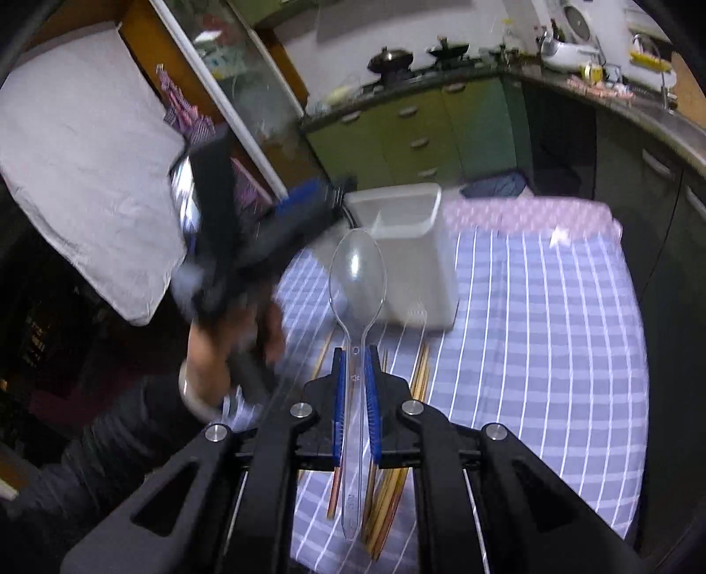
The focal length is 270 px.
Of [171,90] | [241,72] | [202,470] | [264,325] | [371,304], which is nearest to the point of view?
[202,470]

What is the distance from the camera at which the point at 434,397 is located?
0.284 metres

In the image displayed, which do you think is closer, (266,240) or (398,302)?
(266,240)

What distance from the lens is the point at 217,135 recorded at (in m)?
0.148

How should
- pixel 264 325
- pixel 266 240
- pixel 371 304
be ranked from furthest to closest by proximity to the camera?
pixel 264 325 → pixel 266 240 → pixel 371 304

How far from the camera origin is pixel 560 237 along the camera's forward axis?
0.327m

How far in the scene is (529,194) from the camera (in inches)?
53.96

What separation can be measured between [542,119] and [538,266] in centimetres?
108.6

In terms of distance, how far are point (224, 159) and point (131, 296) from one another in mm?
932

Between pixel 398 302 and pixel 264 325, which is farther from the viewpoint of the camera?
pixel 398 302

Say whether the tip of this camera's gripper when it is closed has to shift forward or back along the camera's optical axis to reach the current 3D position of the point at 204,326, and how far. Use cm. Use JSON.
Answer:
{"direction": "forward", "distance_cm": 5.0}

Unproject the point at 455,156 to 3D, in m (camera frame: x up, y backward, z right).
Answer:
(0.873, -1.510, 0.675)

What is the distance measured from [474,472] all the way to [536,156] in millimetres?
1604

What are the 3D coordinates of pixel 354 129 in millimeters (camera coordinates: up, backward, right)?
(997, -1457, 21)

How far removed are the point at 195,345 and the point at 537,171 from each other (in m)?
1.671

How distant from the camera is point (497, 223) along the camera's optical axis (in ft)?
1.322

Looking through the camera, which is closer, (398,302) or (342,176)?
(398,302)

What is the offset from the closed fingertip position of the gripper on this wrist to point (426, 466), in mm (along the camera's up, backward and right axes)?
(-7, 73, 18)

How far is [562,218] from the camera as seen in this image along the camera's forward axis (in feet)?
1.131

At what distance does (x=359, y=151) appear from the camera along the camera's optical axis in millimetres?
1577

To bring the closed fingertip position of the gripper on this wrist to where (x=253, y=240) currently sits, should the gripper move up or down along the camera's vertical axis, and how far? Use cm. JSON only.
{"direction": "up", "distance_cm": 7.3}

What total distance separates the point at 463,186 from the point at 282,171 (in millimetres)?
1199

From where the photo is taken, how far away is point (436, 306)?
0.299 m

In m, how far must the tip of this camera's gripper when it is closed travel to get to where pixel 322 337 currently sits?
0.291

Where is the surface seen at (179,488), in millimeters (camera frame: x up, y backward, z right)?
(-51, -46, -44)

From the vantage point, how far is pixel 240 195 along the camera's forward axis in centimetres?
118.0

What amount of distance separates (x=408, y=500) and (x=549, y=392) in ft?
0.620
